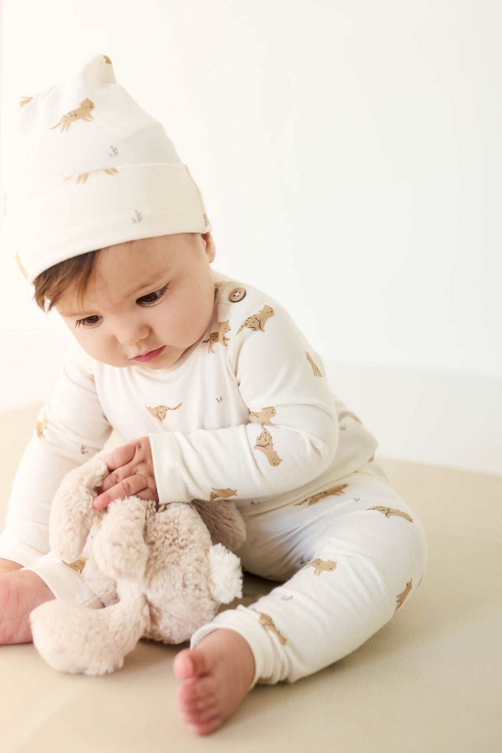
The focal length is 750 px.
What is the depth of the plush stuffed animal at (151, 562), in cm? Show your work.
Opposite edges: (101, 451), (101, 675)
Physical size: about 20.2 cm
Size in pixels = 675 - 451 = 224 px
Depth = focal length * physical size / size in pixels = 750 * 20.2 / 224 = 67.6 cm
